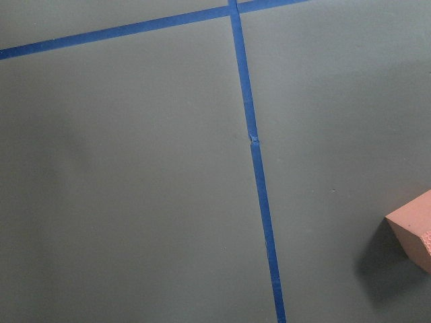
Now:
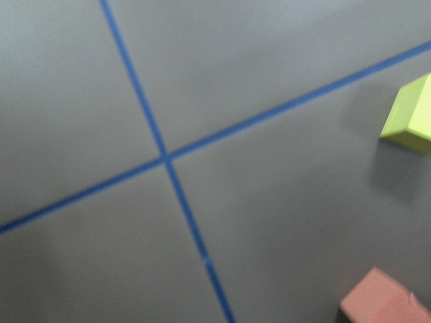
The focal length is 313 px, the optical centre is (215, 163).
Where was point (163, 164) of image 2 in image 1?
[229, 15]
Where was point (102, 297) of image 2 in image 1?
[129, 155]
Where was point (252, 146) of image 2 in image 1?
[340, 16]
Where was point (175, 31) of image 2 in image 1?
out of view
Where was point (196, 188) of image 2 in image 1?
[263, 53]
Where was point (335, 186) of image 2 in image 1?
[420, 86]
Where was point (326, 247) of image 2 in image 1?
[390, 154]
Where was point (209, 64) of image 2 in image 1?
out of view
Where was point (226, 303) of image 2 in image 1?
[265, 189]
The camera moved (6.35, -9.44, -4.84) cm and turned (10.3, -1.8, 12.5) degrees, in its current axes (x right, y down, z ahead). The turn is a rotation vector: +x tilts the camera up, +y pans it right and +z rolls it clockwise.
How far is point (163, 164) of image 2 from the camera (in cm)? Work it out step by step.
In image 1: (229, 15)
Lens distortion: small
With the camera's turn undone = (229, 15) rotated by (-10.3, 1.8, -12.5) degrees = (213, 78)
Shift in y = 78 - 164 = -86 px
Pixels from centre = 78 - 163 = -85 px
Depth = (focal length * move down - pixels from centre * move ahead) / shift = (313 * (-9.44) - (-85) * (-4.84)) / (-86) = (-2954.72 - 411.4) / (-86) = -3366.12 / (-86) = 39.1 cm
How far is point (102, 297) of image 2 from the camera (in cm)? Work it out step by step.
In image 1: (129, 155)
Lens distortion: small
With the camera's turn undone = (129, 155) rotated by (-10.3, 1.8, -12.5) degrees = (145, 229)
Shift in y = 229 - 297 = -68 px
Pixels from centre = 229 - 163 = 66 px
Depth = (focal length * move down - pixels from centre * move ahead) / shift = (313 * (-9.44) - 66 * (-4.84)) / (-68) = (-2954.72 - (-319.44)) / (-68) = -2635.28 / (-68) = 38.8 cm
